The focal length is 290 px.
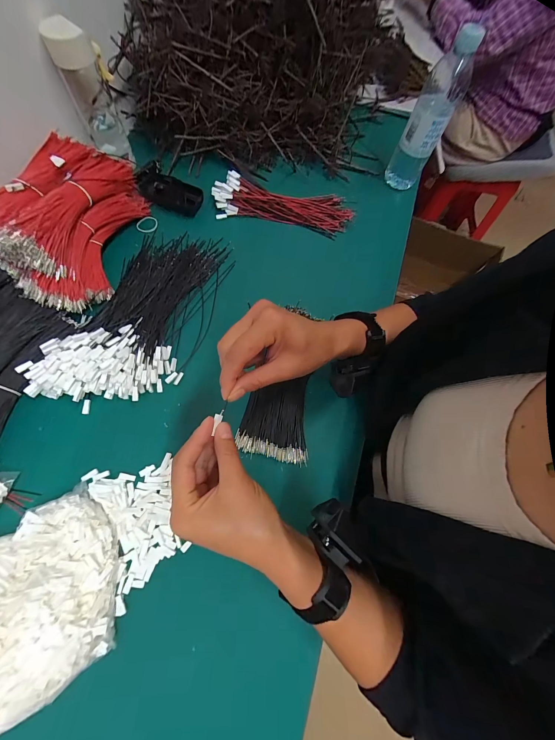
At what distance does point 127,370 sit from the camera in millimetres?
394

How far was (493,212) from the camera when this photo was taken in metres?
1.270

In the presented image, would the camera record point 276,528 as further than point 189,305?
No

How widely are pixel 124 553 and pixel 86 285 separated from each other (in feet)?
1.211

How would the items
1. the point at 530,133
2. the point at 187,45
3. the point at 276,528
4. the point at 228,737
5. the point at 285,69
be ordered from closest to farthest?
1. the point at 276,528
2. the point at 228,737
3. the point at 187,45
4. the point at 285,69
5. the point at 530,133

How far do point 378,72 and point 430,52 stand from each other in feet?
0.876

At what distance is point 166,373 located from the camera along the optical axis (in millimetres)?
423

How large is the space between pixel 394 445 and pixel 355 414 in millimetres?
64

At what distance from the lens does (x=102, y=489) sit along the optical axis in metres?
0.360

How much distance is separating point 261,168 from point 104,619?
0.740m

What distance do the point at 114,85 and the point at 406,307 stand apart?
678mm

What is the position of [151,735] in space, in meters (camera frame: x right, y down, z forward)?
(-0.136, 0.394, 0.316)

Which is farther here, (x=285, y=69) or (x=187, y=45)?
(x=285, y=69)

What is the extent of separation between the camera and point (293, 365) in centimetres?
26.6

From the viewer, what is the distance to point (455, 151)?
3.575ft

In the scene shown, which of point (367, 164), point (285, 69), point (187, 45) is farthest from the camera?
point (367, 164)

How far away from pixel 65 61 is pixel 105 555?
66.2 cm

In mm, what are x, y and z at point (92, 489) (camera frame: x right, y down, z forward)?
(-227, 147, 360)

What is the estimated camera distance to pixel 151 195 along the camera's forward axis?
1.755ft

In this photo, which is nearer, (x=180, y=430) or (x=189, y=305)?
(x=180, y=430)

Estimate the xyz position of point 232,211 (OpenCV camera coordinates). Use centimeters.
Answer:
(-8.3, -29.3, 54.1)

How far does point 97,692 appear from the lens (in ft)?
1.067

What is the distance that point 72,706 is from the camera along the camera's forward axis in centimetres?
31.2
